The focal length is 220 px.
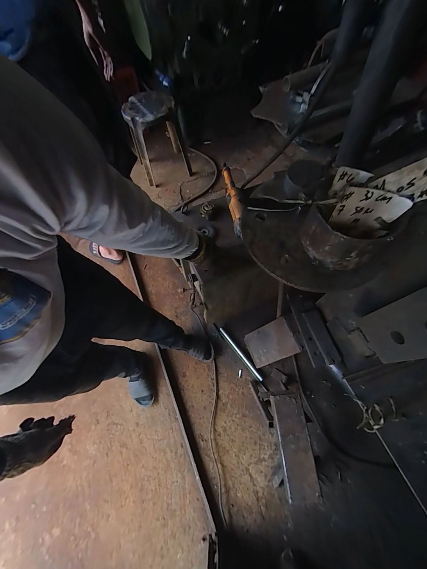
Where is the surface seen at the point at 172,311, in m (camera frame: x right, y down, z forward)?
(-0.227, 0.143, 1.233)

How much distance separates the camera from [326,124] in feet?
1.85

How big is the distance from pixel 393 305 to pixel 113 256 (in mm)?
1320

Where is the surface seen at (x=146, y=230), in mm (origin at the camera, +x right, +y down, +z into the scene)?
(-116, -94, 383)

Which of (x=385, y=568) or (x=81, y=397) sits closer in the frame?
(x=385, y=568)

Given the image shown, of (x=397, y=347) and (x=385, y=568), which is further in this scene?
(x=385, y=568)

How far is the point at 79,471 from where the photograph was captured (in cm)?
103.3

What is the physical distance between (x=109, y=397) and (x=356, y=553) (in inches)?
44.83

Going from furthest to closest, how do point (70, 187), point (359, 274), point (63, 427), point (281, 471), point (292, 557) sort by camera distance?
point (292, 557) → point (281, 471) → point (63, 427) → point (359, 274) → point (70, 187)

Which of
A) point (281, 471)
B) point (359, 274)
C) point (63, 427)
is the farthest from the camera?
point (281, 471)

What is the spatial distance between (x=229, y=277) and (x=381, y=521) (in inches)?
41.82

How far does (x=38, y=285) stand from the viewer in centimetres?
23.6

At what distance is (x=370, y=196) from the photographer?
0.924 feet

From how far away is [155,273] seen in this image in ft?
4.36

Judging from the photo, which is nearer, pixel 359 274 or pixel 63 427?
pixel 359 274

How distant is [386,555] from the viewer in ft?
2.58

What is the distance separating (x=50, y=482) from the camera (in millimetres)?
1050

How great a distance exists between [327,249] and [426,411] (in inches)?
28.31

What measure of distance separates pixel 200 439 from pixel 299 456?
452 mm

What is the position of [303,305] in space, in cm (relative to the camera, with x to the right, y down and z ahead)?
(39.7, 9.2, 98.3)

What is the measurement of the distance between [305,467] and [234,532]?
1.452 feet

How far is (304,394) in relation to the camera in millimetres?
1056

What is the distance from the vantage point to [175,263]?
52.57 inches
